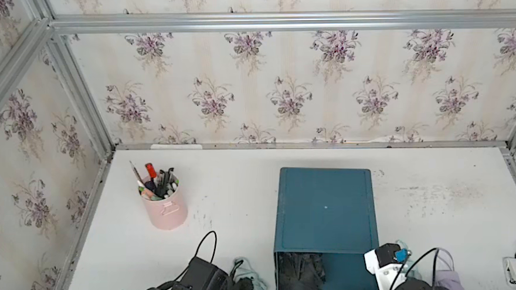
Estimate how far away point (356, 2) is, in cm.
96.9
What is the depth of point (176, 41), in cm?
102.6
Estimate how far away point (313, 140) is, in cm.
127.2
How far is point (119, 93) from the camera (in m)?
1.135
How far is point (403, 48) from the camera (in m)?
1.058
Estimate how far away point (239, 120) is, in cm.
121.3
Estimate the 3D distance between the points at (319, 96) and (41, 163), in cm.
68.9
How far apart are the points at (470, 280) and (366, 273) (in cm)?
44.3
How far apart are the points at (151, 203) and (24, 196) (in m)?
0.256
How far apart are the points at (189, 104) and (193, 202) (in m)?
0.269
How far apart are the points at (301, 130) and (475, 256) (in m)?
0.571
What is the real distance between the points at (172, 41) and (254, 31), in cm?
20.0
